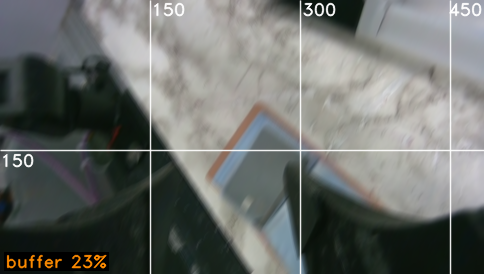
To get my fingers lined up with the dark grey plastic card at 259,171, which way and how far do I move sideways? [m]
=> right 0.023 m
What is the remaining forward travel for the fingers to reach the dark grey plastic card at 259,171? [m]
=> 0.049 m
